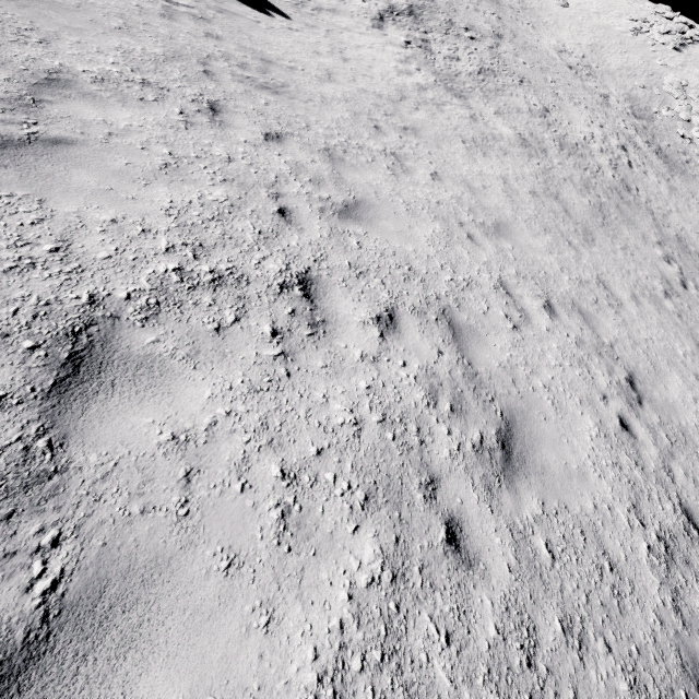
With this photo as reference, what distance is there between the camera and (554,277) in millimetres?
7703

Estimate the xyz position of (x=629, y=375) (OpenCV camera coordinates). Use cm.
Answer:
(519, 48, 647)

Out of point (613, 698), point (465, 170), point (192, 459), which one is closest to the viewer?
point (192, 459)

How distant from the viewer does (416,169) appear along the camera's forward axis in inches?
322

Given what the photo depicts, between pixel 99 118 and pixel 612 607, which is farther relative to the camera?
pixel 99 118

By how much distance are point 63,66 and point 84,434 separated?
5.36m

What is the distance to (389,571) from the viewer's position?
2.47m

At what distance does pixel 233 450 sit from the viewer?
98.3 inches

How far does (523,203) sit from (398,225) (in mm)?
5782

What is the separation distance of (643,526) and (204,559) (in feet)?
16.0

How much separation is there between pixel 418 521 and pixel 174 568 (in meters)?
1.77

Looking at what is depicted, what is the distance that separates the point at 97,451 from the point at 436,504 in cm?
254

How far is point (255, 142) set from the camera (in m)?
5.63

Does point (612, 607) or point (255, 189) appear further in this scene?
point (255, 189)

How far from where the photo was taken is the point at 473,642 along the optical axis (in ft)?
8.04

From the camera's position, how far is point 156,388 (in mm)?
2525

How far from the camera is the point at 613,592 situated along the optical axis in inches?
131

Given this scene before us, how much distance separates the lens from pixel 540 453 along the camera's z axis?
4.07 metres

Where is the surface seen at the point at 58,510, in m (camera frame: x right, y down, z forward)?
(-1.58, 0.87, 1.89)

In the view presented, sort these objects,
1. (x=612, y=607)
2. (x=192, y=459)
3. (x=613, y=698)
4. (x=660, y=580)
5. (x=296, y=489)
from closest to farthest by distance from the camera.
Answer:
1. (x=192, y=459)
2. (x=296, y=489)
3. (x=613, y=698)
4. (x=612, y=607)
5. (x=660, y=580)

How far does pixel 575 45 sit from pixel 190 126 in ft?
133

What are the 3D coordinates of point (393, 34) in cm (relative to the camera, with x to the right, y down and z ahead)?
(191, -1357, 1505)

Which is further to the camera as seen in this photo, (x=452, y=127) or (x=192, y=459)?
(x=452, y=127)
